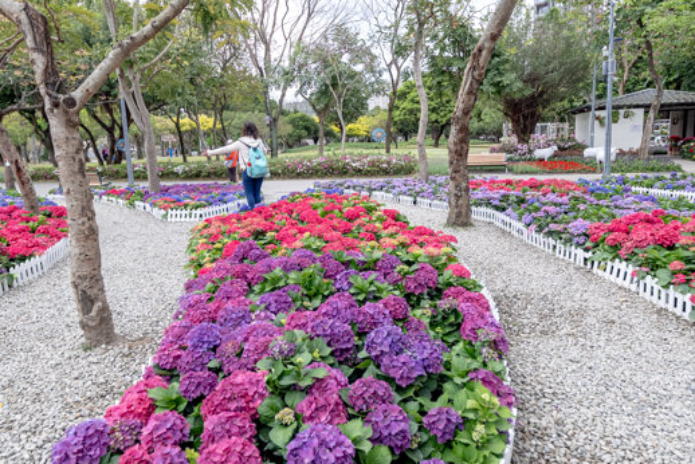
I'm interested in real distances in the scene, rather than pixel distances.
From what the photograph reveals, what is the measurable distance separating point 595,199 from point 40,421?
331 inches

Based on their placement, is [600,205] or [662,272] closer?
[662,272]

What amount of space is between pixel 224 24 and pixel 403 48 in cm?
1579

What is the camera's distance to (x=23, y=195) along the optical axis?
8196 mm

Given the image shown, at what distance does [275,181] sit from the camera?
1656 centimetres

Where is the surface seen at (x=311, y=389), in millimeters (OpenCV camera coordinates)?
(-181, 730, 2224)

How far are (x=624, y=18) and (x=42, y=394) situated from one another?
21280 mm

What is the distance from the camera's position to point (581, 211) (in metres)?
7.08

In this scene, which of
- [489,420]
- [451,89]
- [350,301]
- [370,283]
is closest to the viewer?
[489,420]

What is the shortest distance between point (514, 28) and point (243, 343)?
2640 centimetres

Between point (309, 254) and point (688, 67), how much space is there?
32.2 meters

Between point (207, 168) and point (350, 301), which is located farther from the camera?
point (207, 168)

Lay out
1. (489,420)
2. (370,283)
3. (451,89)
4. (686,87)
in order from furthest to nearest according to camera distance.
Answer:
(686,87) > (451,89) > (370,283) > (489,420)

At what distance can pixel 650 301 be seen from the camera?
15.7 ft

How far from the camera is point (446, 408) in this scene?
7.28 ft

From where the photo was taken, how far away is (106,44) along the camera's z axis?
15108mm

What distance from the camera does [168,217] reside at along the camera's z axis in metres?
9.41

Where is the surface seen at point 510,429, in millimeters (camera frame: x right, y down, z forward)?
(822, 997, 2482)

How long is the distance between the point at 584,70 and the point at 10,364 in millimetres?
27042

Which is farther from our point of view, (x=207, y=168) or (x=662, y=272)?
(x=207, y=168)

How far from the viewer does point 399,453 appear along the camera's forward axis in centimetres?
204

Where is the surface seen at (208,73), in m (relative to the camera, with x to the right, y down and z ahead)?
(-6.73, -7.70, 20.98)

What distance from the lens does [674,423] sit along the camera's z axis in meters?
3.07
